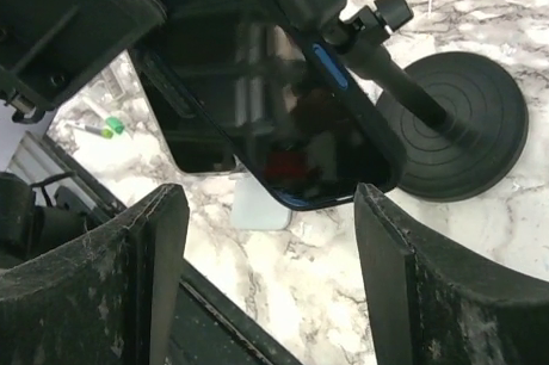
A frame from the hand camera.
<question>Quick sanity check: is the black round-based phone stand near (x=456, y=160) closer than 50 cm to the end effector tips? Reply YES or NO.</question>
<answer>YES.</answer>
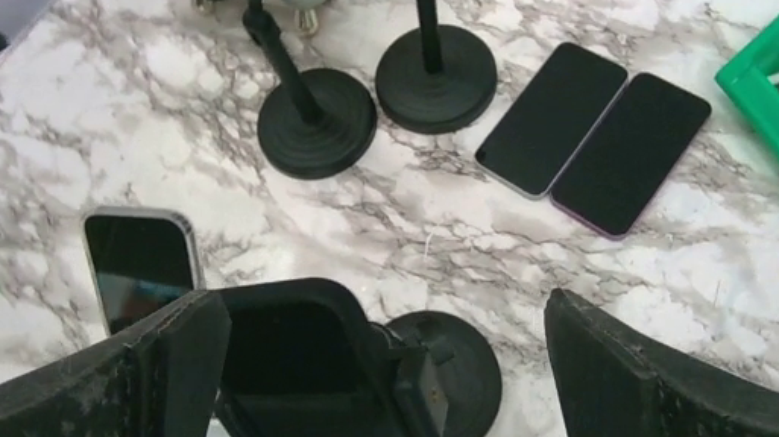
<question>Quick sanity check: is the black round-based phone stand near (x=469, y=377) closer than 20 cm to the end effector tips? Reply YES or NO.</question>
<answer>NO.</answer>
